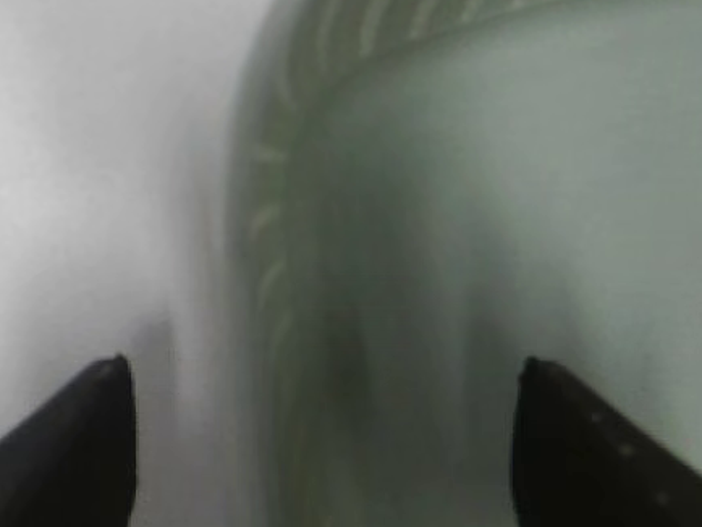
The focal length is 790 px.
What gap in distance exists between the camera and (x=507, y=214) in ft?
0.554

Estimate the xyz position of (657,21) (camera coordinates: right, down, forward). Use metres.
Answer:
(0.064, -0.051, 0.169)

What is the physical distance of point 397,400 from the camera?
17.1cm

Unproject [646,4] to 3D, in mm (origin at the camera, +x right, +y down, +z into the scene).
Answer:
(62, -55, 169)

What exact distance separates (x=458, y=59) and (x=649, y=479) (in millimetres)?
101

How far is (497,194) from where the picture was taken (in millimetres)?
168

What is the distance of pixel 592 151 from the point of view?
6.68 inches

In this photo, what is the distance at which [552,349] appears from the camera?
0.173 m

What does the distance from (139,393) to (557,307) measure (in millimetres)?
88

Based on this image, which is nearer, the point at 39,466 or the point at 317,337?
the point at 39,466

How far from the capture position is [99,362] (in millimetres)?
116

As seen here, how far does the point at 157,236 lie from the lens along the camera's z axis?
0.515 feet

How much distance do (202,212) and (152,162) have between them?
1.4cm

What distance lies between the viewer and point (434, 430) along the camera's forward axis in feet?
0.565

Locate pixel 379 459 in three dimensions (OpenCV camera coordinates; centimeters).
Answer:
(0.6, 4.1, 17.3)

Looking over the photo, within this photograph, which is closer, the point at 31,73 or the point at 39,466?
the point at 39,466

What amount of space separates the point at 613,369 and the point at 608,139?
0.049 metres

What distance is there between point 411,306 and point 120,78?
7.5cm

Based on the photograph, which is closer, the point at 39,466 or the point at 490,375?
the point at 39,466

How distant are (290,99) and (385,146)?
22 millimetres

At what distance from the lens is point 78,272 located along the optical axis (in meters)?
0.154
